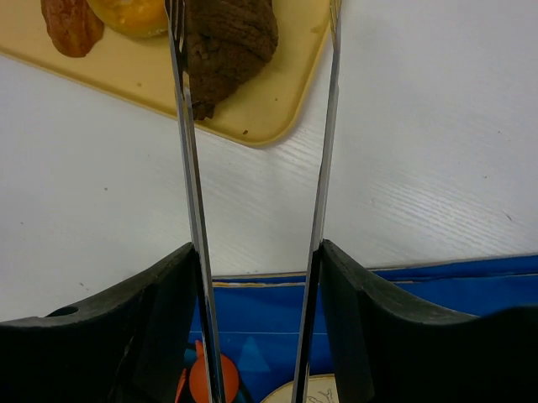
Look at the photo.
Is the gap between the fingertips and the yellow rectangular plastic tray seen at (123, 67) smaller than 20 inches? Return a boolean.

true

Can you tell how far the round beige patterned plate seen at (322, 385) is from the camera in inches? Digits only.

9.6

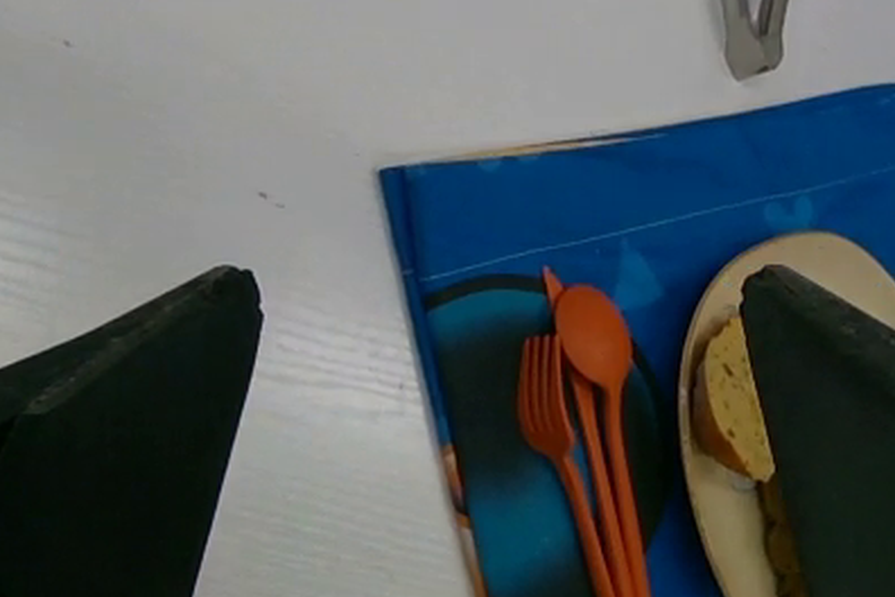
Is the gap between the fingertips and the plate seen at (828, 258) smaller than 30 inches? Return a boolean.

true

Can you tell how far the blue placemat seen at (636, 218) is from the camera in inches? Digits only.

16.2

